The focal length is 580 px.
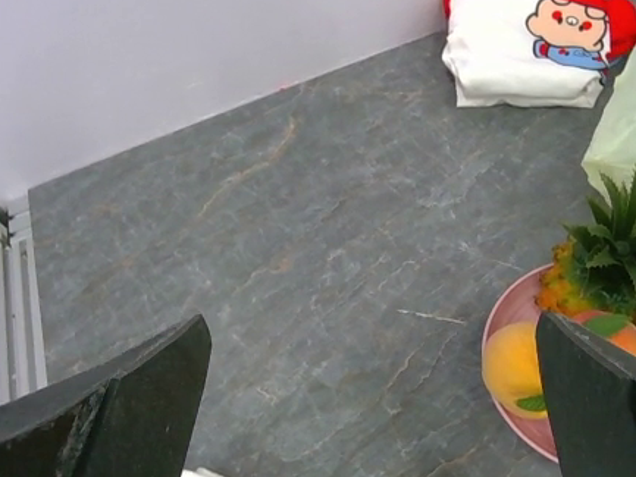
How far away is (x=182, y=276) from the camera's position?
64.0 centimetres

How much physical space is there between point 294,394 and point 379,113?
367 millimetres

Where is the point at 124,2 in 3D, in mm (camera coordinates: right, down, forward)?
(-206, -253, 644)

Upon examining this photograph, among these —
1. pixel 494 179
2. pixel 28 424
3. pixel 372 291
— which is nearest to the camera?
pixel 28 424

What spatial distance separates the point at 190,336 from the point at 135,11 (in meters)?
0.607

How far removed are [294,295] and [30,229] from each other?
1.179 ft

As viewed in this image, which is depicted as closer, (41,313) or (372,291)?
(372,291)

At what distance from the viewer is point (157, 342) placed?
0.123m

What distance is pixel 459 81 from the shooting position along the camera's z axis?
26.68 inches

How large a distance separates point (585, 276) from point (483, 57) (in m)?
0.359

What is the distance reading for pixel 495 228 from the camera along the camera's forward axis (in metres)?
0.593

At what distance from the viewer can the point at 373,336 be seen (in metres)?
0.552

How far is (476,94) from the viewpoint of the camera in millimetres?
678

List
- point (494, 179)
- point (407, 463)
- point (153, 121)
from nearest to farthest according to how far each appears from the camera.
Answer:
point (407, 463), point (494, 179), point (153, 121)

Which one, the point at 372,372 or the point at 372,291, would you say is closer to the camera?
the point at 372,372

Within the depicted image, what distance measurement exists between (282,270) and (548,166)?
1.039 feet

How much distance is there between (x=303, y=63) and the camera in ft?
2.530

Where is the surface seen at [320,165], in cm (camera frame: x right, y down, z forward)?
(0.5, -8.7, 69.1)

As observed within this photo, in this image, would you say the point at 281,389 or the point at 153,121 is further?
the point at 153,121

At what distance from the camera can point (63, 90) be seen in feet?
2.284

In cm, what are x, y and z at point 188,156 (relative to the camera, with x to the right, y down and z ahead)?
(-16.0, -10.2, 74.5)

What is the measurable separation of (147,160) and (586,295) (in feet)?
1.819

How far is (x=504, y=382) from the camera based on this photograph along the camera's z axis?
43.1 cm
